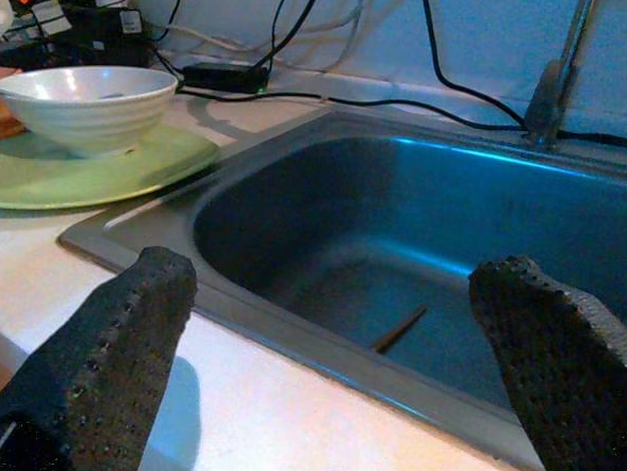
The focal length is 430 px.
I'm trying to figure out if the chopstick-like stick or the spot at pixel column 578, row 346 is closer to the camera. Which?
the spot at pixel column 578, row 346
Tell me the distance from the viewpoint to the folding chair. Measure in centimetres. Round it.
no folding chair in view
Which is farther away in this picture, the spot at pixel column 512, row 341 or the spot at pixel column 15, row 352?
the spot at pixel column 15, row 352
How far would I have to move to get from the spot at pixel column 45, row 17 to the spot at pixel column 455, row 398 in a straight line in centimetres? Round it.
roughly 85 centimeters
